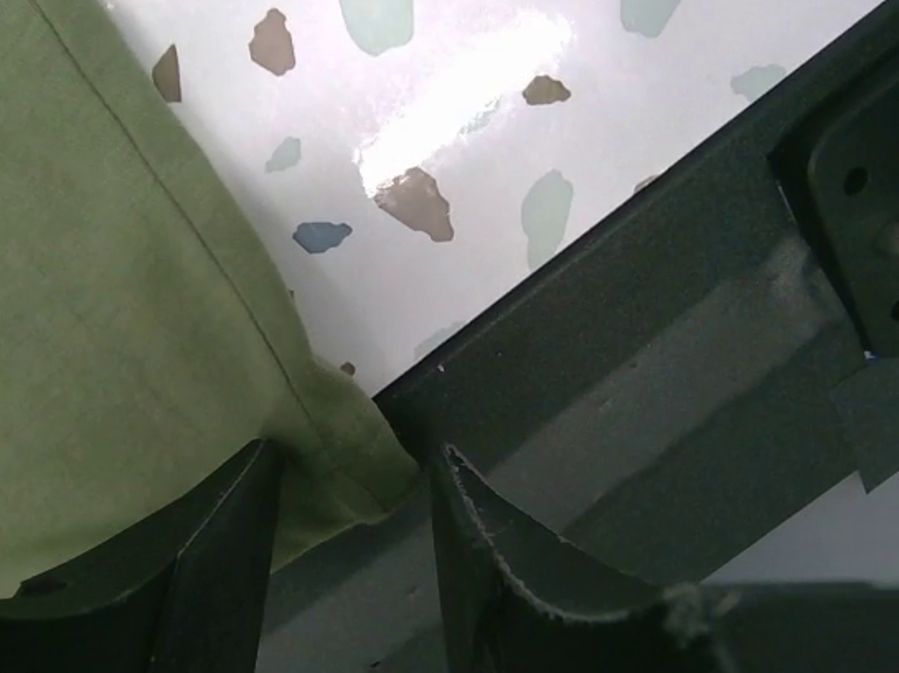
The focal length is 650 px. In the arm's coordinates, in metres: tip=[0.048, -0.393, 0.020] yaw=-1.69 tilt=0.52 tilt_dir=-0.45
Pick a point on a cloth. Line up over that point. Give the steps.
Cloth: at (75, 327)
Spot straight below the gripper: (352, 456)
Gap right in the image ≈ -0.056 m
Gap up in the image ≈ 0.033 m
Image right, in the arm's axes = (cos(yaw), sin(yaw)) = (cos(-1.69), sin(-1.69)) = (-0.119, -0.993)
Image up, in the arm's axes = (-sin(yaw), cos(yaw)) = (0.993, -0.119)
Move = gap right × image right + gap up × image up = -0.056 × (-0.119, -0.993) + 0.033 × (0.993, -0.119) = (0.039, 0.052) m
Goal = tip + move = (0.048, -0.393) + (0.039, 0.052) = (0.087, -0.341) m
Distance to move = √(0.039² + 0.052²) = 0.065 m
Lined up to begin with (within 0.02 m)? 0.065 ≥ 0.02, so no
